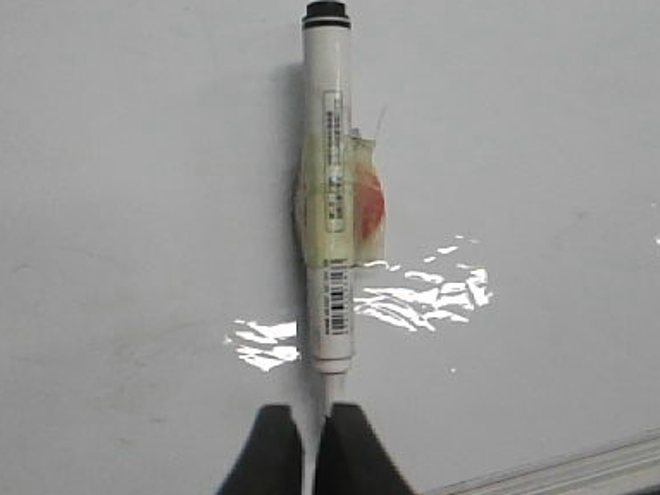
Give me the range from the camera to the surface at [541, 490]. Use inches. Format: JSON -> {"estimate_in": 11.5}
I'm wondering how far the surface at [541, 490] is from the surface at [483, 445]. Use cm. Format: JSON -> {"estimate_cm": 2.5}
